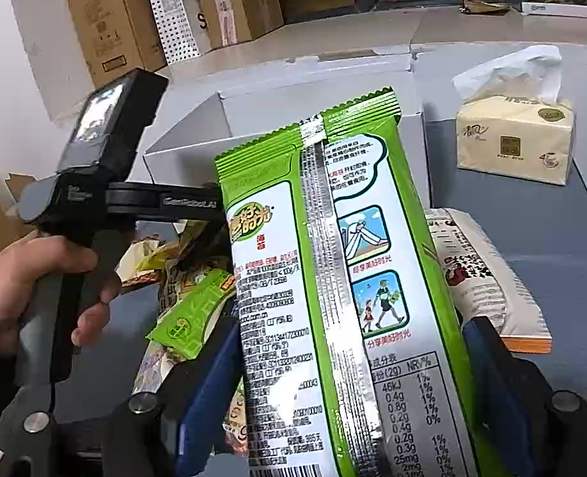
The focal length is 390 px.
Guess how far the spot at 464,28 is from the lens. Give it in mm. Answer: Approximately 550 millimetres.
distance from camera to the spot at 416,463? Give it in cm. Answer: Approximately 8.5 centimetres.
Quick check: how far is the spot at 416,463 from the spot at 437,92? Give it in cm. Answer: Approximately 54.2 centimetres.
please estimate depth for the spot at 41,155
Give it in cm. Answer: Approximately 98.5 centimetres.
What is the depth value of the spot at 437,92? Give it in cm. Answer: Approximately 51.9 centimetres.
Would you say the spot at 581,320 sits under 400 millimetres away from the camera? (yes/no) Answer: Yes.
